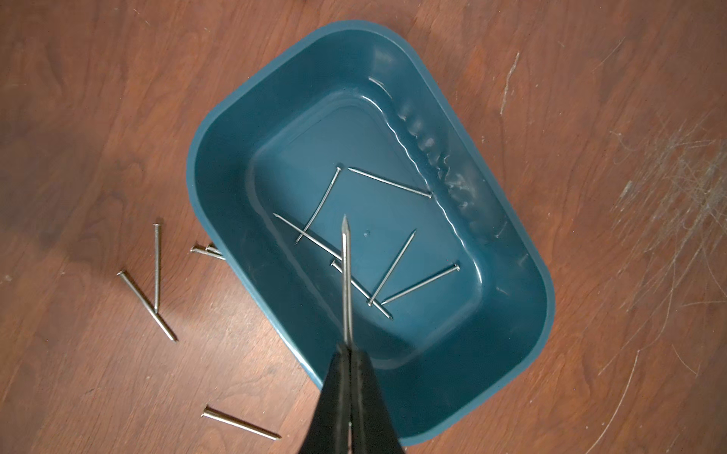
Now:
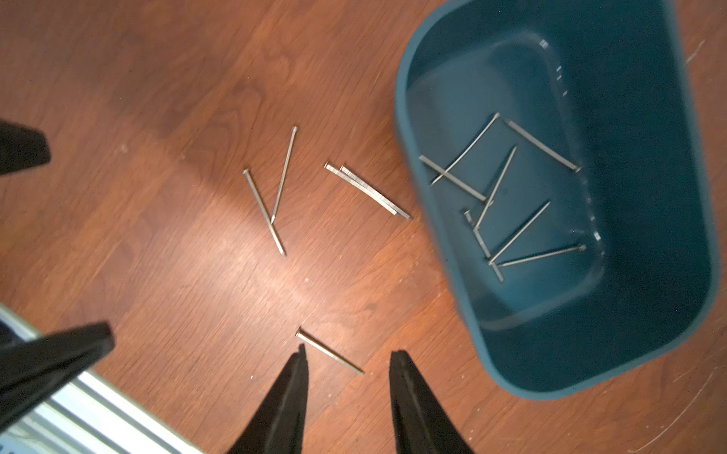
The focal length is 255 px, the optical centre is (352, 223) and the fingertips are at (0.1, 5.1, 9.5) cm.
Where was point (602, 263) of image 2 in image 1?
[479, 276]
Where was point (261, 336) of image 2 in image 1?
[171, 423]
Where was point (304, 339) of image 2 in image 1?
[213, 417]
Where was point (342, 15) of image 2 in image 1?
[178, 115]
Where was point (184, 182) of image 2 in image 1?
[69, 295]
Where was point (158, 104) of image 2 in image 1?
[31, 232]
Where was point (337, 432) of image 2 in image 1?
out of view
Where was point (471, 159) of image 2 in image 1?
[327, 212]
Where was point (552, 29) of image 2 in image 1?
[361, 83]
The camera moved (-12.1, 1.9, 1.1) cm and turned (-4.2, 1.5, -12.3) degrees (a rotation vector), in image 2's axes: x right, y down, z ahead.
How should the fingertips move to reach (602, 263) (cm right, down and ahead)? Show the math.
Same point in image 1: (479, 276)
Lens distortion: small
With the camera's turn undone = (479, 276) rotated by (4.2, -1.5, 12.3) degrees = (457, 281)
Disparity in x = 457 − 602 = -145 px
Pixels from centre = 457 − 352 = 105 px
Depth = (focal length × move right − pixels from centre × move ahead) / disparity = (255 × (-12.1) − 105 × 1.1) / (-145) = (-3085.5 − 115.5) / (-145) = -3201 / (-145) = 22.1 cm
Right of the camera ≈ 21.8 cm
Down from the camera ≈ 3.3 cm
From the fingertips = (right, down, depth) − fingertips = (21.8, 3.3, 22.1) − (0.1, 5.1, 9.5) = (21.7, -1.8, 12.6) cm
Is that point where the fingertips would close? no
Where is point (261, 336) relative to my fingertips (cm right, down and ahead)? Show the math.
Same point in image 1: (171, 423)
Lens distortion: small
With the camera's turn undone = (171, 423) rotated by (4.2, -1.5, 12.3) degrees = (134, 357)
Disparity in x = 134 − 261 = -127 px
Pixels from centre = 134 − 352 = -218 px
Depth = (focal length × move right − pixels from centre × move ahead) / disparity = (255 × (-12.1) − (-218) × 1.1) / (-127) = (-3085.5 − (-239.8)) / (-127) = -2845.7 / (-127) = 22.4 cm
Right of the camera ≈ -8.0 cm
Down from the camera ≈ 9.3 cm
From the fingertips = (right, down, depth) − fingertips = (-8.0, 9.3, 22.4) − (0.1, 5.1, 9.5) = (-8.1, 4.2, 12.9) cm
Is that point where the fingertips would close? no
